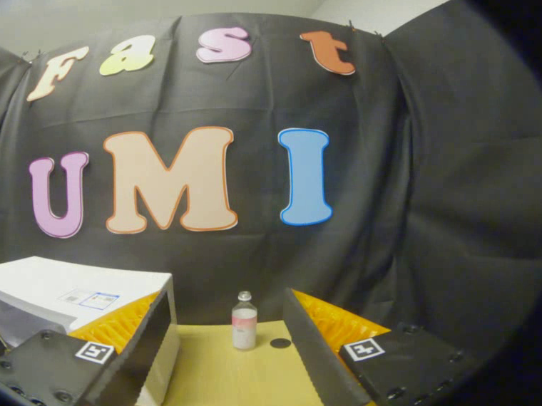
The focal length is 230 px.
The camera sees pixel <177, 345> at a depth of 0.399 m.
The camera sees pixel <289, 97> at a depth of 0.627 m.
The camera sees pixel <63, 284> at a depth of 0.247 m.
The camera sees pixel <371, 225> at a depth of 0.715 m.
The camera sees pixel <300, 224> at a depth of 0.630 m.
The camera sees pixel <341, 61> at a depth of 0.676 m.
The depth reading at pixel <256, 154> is 0.601 m.
